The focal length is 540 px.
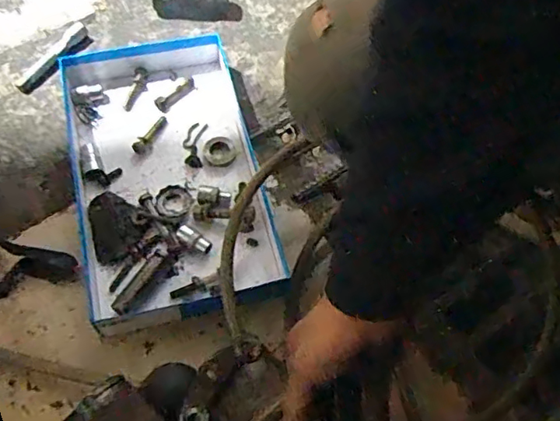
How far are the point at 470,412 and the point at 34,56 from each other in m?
0.70

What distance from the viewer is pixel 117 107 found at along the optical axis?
2.346 ft

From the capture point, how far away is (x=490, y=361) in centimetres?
50.2

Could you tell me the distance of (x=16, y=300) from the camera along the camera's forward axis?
0.58 meters

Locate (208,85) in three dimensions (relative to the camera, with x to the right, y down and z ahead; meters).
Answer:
(-0.098, -0.169, 0.742)

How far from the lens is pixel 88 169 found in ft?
2.14

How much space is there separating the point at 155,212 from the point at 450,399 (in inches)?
14.74

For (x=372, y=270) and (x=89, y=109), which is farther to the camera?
(x=89, y=109)

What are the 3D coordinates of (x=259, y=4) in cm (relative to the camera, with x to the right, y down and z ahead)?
(-3.2, -31.9, 84.3)

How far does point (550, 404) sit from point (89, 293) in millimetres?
463

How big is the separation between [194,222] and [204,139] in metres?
0.12

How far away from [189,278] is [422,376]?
26.1cm

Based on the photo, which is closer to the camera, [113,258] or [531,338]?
[531,338]

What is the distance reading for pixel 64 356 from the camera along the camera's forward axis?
556 millimetres

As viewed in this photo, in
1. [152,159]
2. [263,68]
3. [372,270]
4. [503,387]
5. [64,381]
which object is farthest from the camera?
[263,68]

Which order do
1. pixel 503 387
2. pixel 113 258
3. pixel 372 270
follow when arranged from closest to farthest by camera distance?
1. pixel 372 270
2. pixel 503 387
3. pixel 113 258

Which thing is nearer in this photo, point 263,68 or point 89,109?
point 89,109

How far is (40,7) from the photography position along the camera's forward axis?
2.679ft

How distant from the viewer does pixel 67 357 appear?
55.5 cm

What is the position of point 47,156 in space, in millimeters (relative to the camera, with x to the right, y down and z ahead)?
(-290, -68, 682)

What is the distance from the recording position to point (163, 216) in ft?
2.08

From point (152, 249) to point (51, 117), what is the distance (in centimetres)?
24.6

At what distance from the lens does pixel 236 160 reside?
0.68 meters
